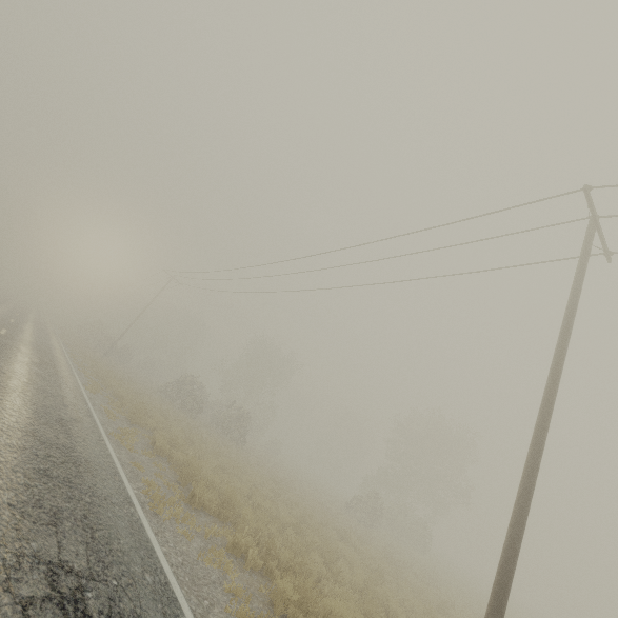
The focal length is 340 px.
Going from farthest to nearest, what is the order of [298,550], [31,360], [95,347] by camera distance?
[95,347] > [31,360] > [298,550]

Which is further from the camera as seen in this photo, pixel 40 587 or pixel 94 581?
pixel 94 581

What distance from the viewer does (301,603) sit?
21.9 feet

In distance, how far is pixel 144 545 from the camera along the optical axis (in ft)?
18.3

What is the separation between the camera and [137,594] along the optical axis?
431 centimetres

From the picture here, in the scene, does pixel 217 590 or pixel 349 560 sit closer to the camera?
pixel 217 590

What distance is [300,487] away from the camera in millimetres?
25202

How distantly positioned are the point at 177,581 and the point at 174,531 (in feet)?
7.14

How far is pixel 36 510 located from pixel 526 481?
28.2 feet

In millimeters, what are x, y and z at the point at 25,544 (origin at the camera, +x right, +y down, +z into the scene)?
(-3225, 2684, 3894)

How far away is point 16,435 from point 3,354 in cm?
760

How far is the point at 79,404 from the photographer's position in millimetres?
11698

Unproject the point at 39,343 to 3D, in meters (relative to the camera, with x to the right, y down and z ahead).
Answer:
(-15.57, 2.02, 19.42)

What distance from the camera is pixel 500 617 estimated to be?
244 inches

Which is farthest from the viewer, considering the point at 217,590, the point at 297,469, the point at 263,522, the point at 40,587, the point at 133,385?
the point at 297,469

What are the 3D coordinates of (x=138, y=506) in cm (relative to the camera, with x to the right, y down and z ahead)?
(-343, 397, 685)

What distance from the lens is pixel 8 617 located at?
2.97 metres

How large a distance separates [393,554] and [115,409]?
58.4ft
